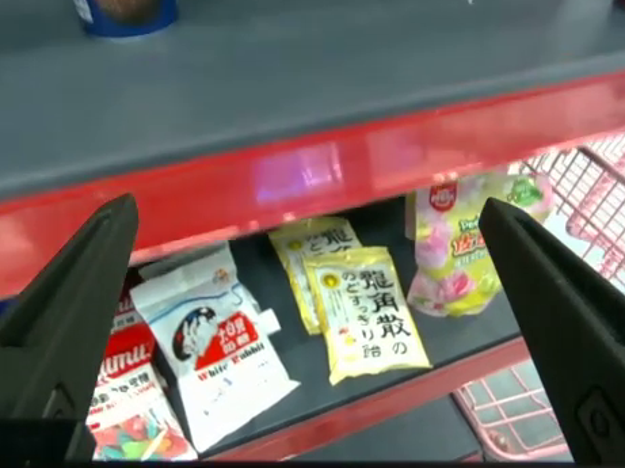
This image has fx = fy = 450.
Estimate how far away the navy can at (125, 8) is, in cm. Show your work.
Real size ≈ 6.5 cm
Edge pixels: (76, 8), (176, 8)
Apparent size = 176 − 76 = 100 px
Depth = focal length × real size / apparent size = 450 × 6.5 / 100 = 29.2 cm
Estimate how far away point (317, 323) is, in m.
0.60
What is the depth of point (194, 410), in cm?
51.6
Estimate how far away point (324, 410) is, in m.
0.54
